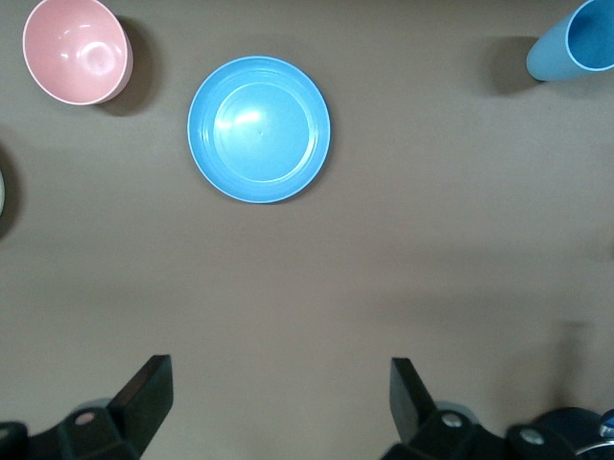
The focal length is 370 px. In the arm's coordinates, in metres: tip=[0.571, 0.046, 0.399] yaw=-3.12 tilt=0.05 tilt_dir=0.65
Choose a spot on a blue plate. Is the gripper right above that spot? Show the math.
Blue plate: pixel (259, 120)
Going straight down, the gripper lands at: (309, 233)
Gap right in the picture: about -0.068 m
Gap up in the picture: about 0.165 m
Picture right, in the arm's axes = (cos(yaw), sin(yaw)) = (cos(-3.12), sin(-3.12)) = (-1.000, -0.022)
Picture up, in the arm's axes = (-sin(yaw), cos(yaw)) = (0.022, -1.000)
Move = gap right * picture right + gap up * picture up = -0.068 * (-1.000, -0.022) + 0.165 * (0.022, -1.000) = (0.072, -0.164) m
Goal = tip + move = (0.571, 0.046) + (0.072, -0.164) = (0.643, -0.118) m
Distance to move = sqrt(0.072^2 + (-0.164)^2) = 0.179 m
Lined up (within 0.02 m)? 0.179 >= 0.02, so no
